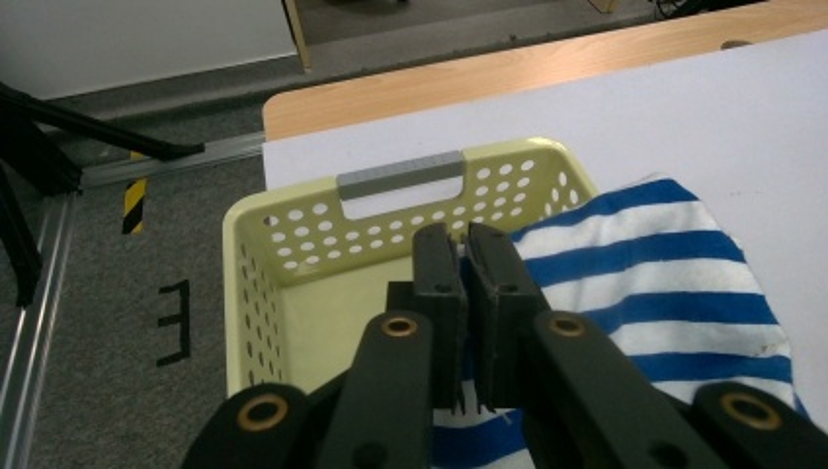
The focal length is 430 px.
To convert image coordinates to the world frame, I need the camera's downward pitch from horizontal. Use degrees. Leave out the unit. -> 56
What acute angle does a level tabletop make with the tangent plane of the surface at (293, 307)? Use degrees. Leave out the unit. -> 3
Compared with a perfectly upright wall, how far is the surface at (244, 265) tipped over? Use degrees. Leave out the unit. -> 3
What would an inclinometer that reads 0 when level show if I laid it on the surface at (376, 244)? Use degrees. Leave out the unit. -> 82
